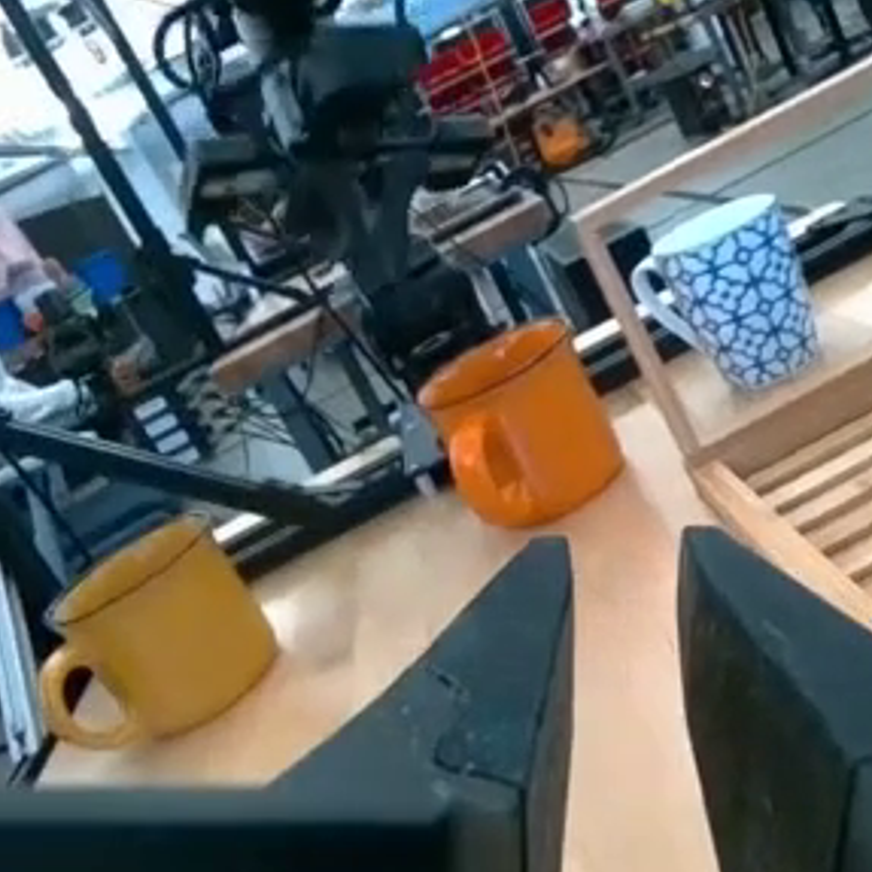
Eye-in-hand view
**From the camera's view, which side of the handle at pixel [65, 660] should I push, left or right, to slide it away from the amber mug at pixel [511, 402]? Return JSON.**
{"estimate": "right"}

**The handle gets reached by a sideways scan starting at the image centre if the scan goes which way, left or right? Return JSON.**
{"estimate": "left"}

